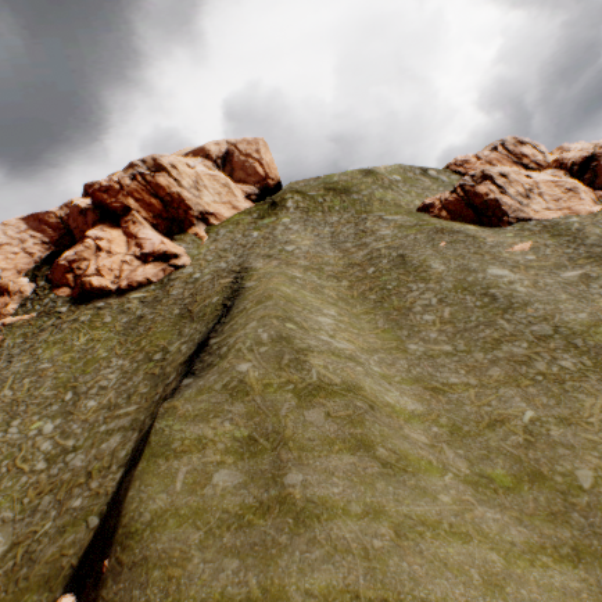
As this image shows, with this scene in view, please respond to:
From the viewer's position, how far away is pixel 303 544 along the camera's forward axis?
1337cm

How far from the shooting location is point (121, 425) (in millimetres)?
29473

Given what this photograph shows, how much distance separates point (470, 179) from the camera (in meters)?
48.8

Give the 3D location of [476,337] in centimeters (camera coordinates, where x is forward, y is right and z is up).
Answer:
(2603, 1069, -225)

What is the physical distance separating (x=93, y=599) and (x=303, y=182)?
197 ft

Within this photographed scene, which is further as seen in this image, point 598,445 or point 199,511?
point 598,445

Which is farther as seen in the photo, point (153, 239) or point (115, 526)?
point (153, 239)

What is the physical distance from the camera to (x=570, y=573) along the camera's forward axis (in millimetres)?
12688

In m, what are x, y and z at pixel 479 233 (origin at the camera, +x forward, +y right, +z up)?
(41.45, 17.09, 6.38)

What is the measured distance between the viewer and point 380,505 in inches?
579

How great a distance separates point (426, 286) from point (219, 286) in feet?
63.0

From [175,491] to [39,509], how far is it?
45.8ft

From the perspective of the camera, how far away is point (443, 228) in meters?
43.2

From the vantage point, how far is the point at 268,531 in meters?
14.2

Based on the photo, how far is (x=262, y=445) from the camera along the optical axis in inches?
712

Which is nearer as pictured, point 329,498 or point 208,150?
point 329,498

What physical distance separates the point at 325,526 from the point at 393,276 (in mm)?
25105

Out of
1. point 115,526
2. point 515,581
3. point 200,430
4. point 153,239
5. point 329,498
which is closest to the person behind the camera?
point 515,581

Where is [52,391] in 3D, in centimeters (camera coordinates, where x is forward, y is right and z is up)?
(3636, -1937, -723)

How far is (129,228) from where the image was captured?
5506cm

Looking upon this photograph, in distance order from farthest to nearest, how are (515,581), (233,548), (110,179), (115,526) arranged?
(110,179) → (115,526) → (233,548) → (515,581)

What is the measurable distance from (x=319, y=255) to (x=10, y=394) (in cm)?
2851

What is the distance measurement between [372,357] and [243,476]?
36.2ft
